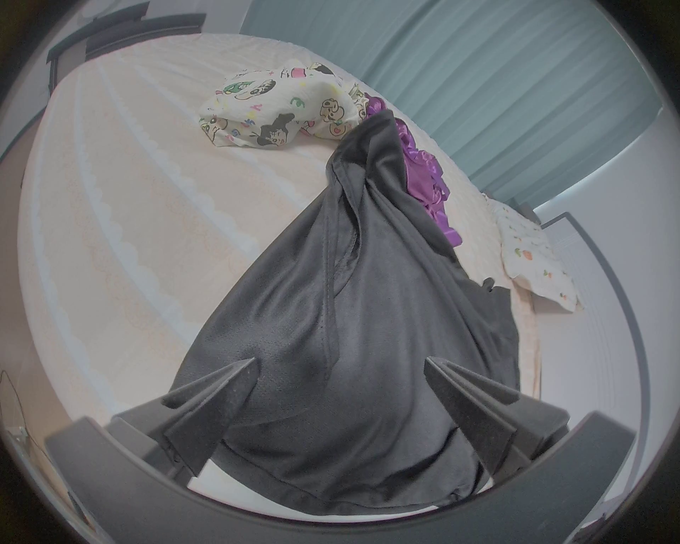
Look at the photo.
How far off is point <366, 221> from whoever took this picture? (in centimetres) 21.0
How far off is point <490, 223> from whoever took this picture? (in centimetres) 64.3
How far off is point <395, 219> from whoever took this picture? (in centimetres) 22.9
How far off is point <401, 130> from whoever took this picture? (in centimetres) 29.4
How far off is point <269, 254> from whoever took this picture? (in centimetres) 14.0
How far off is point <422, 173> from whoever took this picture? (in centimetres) 25.7
